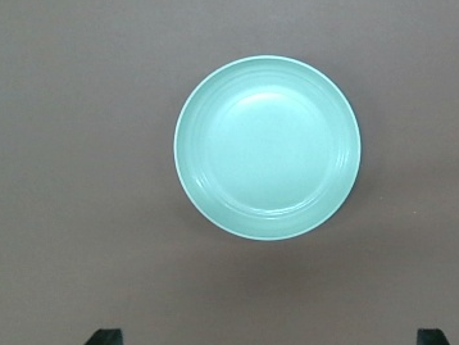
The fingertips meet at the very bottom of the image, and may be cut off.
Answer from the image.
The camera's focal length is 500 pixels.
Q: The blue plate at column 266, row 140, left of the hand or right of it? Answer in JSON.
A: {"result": "left"}
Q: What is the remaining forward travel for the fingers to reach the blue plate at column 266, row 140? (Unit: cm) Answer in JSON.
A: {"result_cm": 38.9}
